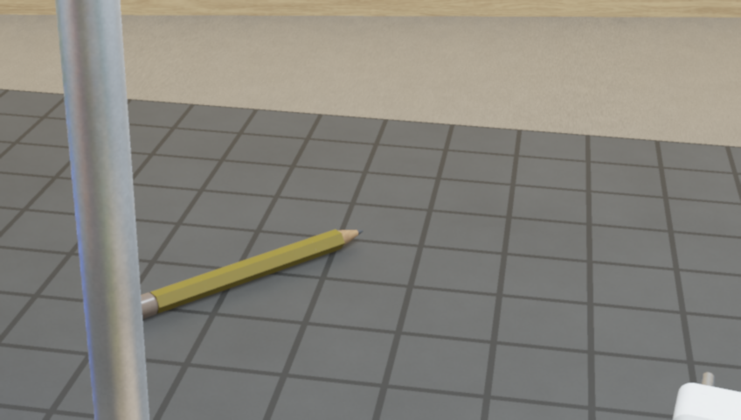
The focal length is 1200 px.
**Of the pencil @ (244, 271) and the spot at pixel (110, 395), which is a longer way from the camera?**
The pencil @ (244, 271) is further.

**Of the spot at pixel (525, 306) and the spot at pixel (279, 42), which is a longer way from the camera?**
The spot at pixel (279, 42) is further.

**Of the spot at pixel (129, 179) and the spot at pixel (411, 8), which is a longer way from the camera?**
The spot at pixel (411, 8) is further.

